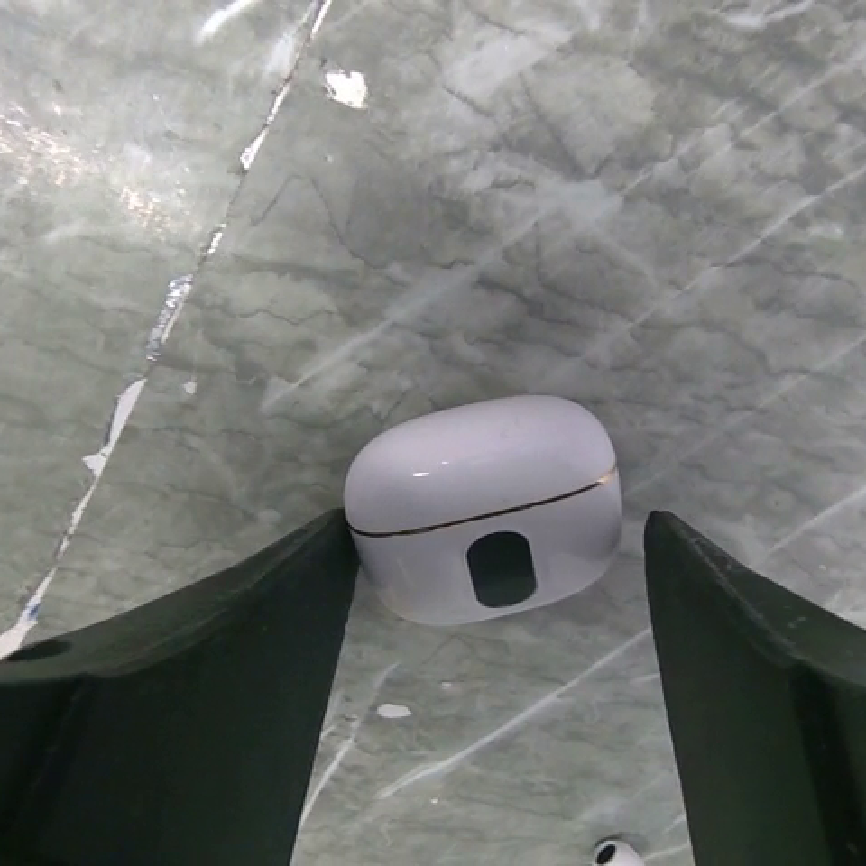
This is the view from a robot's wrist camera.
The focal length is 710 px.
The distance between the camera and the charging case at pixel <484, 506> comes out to 5.0 inches.
